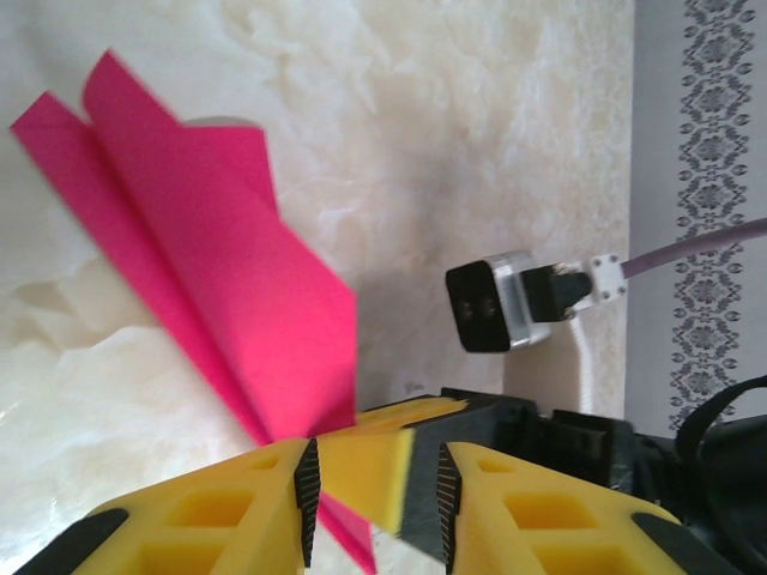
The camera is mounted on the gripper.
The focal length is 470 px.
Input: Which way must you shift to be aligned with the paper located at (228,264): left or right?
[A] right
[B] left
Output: B
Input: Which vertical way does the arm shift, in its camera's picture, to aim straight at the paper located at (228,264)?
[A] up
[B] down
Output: A
